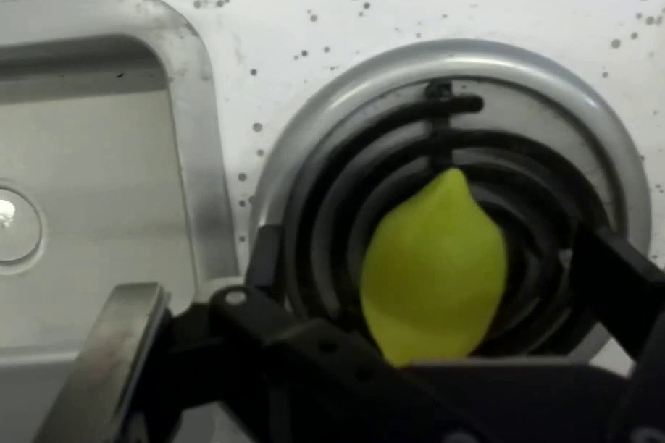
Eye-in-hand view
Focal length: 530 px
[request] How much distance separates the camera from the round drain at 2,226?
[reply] about 0.230m
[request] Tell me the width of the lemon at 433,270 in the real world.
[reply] about 0.045m
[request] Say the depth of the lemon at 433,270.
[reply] about 0.144m
